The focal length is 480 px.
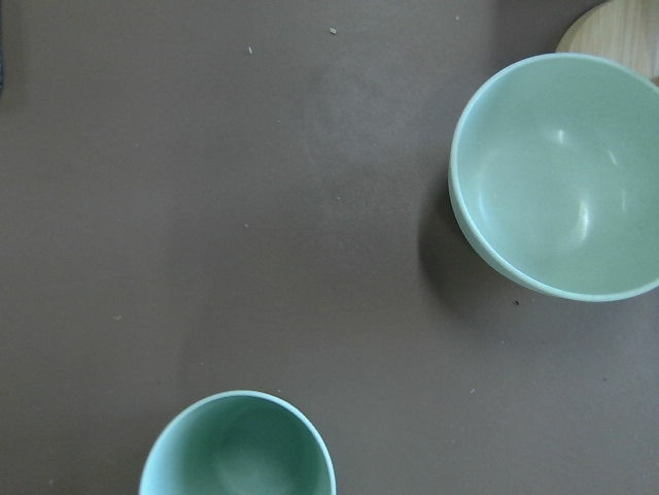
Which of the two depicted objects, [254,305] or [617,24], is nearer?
[254,305]

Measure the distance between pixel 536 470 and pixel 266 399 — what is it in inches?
6.72

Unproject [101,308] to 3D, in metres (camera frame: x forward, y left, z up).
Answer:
(0.279, 0.134, -0.037)

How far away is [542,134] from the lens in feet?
0.965

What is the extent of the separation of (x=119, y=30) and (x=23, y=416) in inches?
9.70

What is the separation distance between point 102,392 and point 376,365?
15.6 centimetres

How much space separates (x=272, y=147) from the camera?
0.302m

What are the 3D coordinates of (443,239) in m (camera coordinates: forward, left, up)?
(0.292, -0.069, 0.004)

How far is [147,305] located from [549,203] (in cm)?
24.9

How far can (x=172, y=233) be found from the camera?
289 millimetres

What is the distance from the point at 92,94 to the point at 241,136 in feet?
0.332

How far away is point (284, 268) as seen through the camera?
28.6 cm

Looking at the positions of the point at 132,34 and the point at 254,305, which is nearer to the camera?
the point at 254,305

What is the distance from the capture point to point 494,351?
279 millimetres

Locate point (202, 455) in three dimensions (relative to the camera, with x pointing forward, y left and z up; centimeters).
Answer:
(24.7, 6.7, -10.9)

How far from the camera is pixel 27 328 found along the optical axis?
0.903 ft

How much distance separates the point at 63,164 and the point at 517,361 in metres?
0.300

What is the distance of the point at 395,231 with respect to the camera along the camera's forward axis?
293 millimetres

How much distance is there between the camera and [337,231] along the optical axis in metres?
0.292

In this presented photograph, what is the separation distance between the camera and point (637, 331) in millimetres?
283

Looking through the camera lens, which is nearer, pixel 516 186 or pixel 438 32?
pixel 516 186
